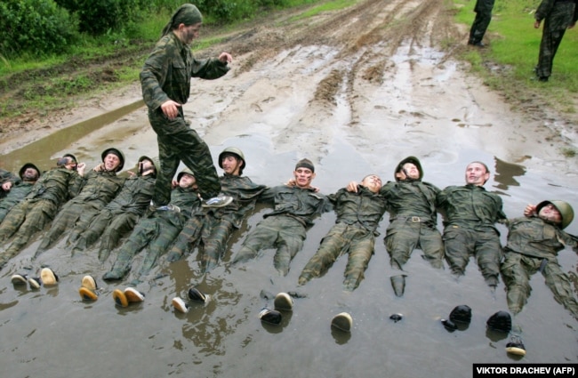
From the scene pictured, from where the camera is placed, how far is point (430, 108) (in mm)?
10711

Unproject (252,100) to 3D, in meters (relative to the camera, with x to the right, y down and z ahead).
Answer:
(-0.93, -2.29, 11.66)

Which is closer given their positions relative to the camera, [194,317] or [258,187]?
[194,317]

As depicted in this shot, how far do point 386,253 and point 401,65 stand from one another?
964 centimetres

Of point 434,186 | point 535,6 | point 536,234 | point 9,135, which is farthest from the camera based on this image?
point 535,6

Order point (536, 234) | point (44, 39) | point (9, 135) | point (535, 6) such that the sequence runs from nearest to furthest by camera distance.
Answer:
point (536, 234) < point (9, 135) < point (44, 39) < point (535, 6)

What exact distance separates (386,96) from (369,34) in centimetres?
730

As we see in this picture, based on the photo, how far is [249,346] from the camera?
433 cm

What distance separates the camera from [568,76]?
1162cm

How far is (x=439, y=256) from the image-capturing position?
567cm

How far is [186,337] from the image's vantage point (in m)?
4.42

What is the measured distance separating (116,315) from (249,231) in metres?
2.36

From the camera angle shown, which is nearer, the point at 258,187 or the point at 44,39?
the point at 258,187

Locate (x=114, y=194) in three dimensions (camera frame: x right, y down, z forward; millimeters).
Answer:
(-2829, 86, 7332)

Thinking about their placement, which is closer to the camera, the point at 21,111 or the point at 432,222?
the point at 432,222

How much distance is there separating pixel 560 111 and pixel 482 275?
21.1ft

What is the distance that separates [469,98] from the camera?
11.2 m

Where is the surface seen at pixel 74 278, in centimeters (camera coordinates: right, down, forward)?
(-251, 105, 529)

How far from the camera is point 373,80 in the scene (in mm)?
12742

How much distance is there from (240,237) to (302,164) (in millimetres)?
1553

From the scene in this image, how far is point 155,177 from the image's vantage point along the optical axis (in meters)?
7.41

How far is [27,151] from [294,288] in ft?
22.8

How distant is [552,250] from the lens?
5727 millimetres
